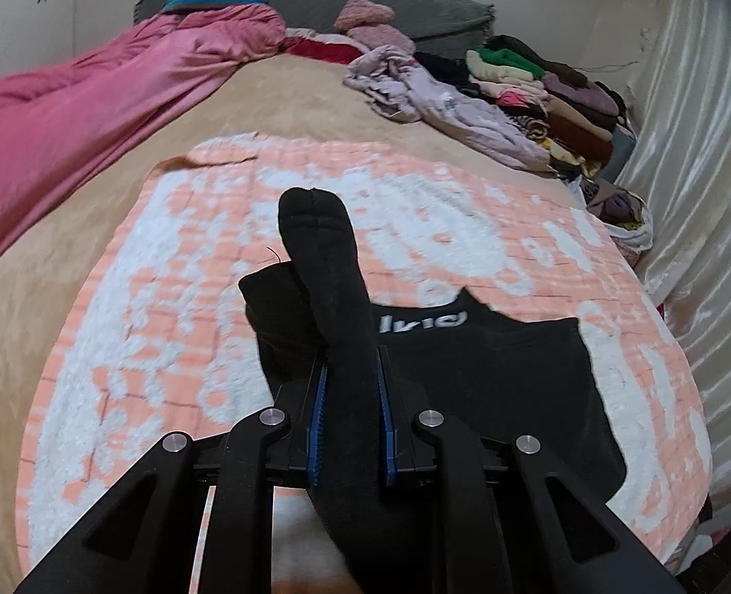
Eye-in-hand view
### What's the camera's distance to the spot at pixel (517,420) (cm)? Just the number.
23.6

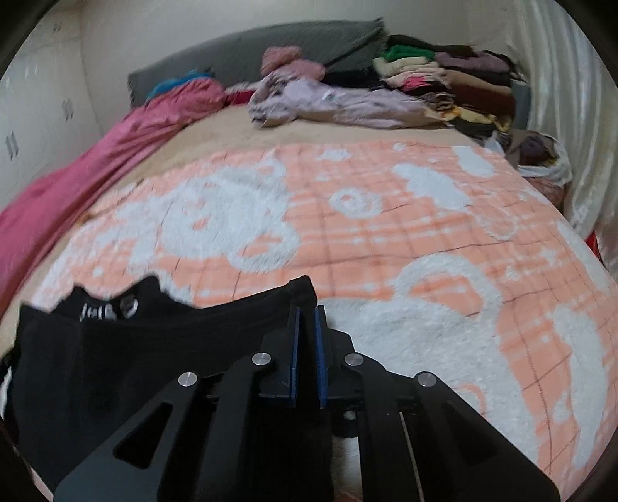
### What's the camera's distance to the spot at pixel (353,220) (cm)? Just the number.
24.3

